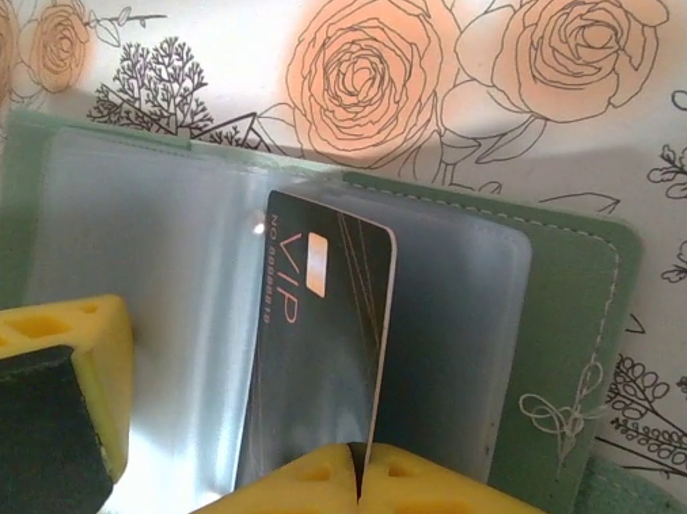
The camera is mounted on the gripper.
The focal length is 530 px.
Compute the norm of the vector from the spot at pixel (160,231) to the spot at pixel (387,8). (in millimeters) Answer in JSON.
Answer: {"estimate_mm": 76}
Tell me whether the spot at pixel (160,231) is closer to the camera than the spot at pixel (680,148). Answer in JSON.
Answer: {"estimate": false}
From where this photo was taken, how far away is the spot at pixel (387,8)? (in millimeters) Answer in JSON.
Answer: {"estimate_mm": 109}
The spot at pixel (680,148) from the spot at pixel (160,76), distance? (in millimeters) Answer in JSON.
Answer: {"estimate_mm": 121}
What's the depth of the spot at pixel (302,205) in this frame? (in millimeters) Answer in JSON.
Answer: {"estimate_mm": 103}
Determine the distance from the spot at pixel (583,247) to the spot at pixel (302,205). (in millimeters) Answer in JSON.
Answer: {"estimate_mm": 52}
